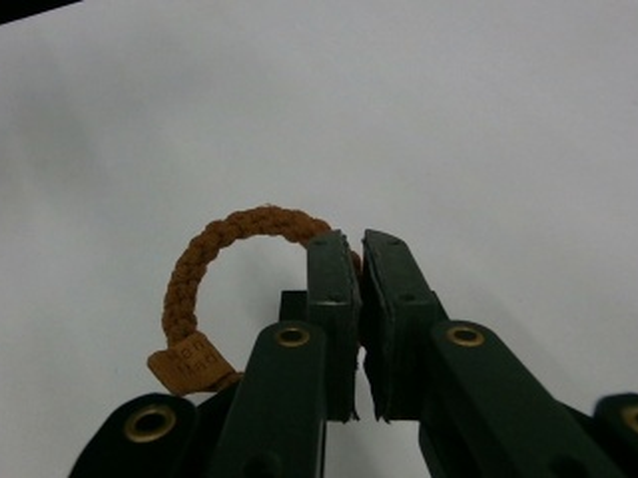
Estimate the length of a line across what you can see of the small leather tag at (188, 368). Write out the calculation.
Physical span: about 1.1 cm
Endpoints: (166, 388), (212, 347)
Span in the image = sqrt((212 - 166)^2 + (388 - 347)^2) = 62 px
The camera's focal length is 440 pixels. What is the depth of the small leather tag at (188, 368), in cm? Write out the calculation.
Distance = focal length * physical span / span in the image = 440 * 1.1 / 62 = 7.8 cm
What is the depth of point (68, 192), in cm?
18.0
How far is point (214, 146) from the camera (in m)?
0.190
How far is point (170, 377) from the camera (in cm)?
8.0
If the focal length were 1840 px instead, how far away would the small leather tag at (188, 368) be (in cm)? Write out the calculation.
Distance = focal length * physical span / span in the image = 1840 * 1.1 / 62 = 32.6 cm
